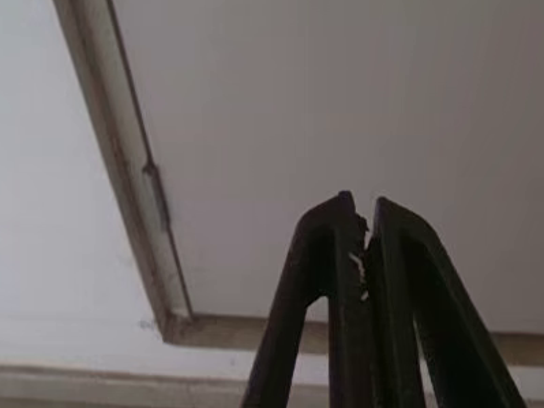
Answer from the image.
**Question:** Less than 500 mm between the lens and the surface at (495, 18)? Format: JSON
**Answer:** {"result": false}

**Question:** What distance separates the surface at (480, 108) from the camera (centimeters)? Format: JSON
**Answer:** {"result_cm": 76.3}

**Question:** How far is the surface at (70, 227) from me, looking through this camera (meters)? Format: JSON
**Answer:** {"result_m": 0.907}

